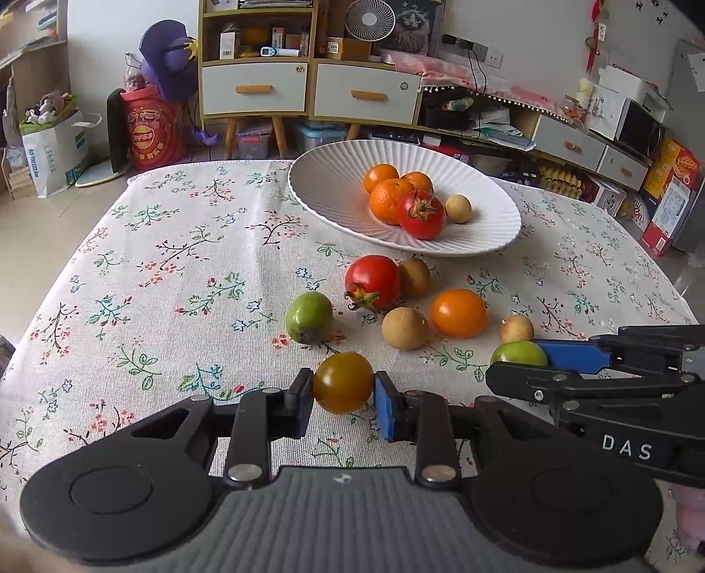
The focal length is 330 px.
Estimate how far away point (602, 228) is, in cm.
38.8
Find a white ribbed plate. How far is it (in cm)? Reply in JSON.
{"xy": [326, 176], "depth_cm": 29.5}
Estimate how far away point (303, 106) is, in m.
0.982
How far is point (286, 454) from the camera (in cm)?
14.8
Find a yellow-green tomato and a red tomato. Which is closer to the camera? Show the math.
Yellow-green tomato: at (343, 381), depth ≈ 14.2 cm
Red tomato: at (373, 279), depth ≈ 20.4 cm
Comparison: 14.2 < 20.4
Closer to the camera: yellow-green tomato
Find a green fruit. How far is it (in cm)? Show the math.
Position in the image: (309, 315)
Endpoints: (309, 291), (309, 344)
Apparent size = 344 − 291 = 53 px
Actual size ≈ 3.1 cm
Distance from the camera = focal length × actual size / apparent size = 330 × 3.1 / 53 = 19.3 cm
